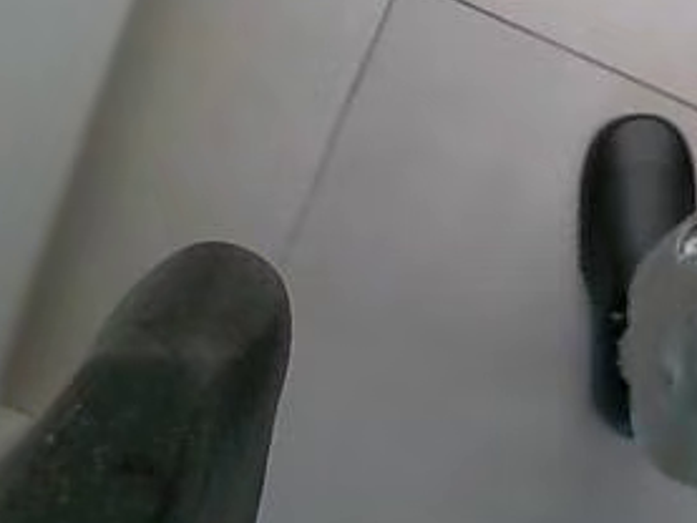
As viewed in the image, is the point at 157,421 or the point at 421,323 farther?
the point at 421,323

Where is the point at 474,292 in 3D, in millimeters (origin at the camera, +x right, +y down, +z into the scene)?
(80, 20, 640)

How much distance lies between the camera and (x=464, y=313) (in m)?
0.643

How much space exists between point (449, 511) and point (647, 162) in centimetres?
26.1

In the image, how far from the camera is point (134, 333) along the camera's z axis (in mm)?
84

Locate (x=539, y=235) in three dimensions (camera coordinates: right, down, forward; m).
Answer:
(0.119, -0.016, 0.626)

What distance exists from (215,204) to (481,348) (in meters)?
0.191

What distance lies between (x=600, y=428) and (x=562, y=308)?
83 mm

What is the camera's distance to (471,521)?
66.5cm

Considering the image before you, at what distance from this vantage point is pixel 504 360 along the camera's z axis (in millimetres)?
643

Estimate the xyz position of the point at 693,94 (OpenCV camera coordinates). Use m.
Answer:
(0.206, -0.100, 0.593)

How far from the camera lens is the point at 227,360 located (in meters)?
0.082

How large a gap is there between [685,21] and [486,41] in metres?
0.119

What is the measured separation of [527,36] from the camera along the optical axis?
0.607 m

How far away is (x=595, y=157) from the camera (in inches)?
23.60

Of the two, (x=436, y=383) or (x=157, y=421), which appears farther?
(x=436, y=383)

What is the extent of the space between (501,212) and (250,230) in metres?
0.159

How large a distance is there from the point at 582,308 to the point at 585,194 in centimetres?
7.3

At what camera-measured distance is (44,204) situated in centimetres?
60.8

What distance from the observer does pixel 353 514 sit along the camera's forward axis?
679 mm
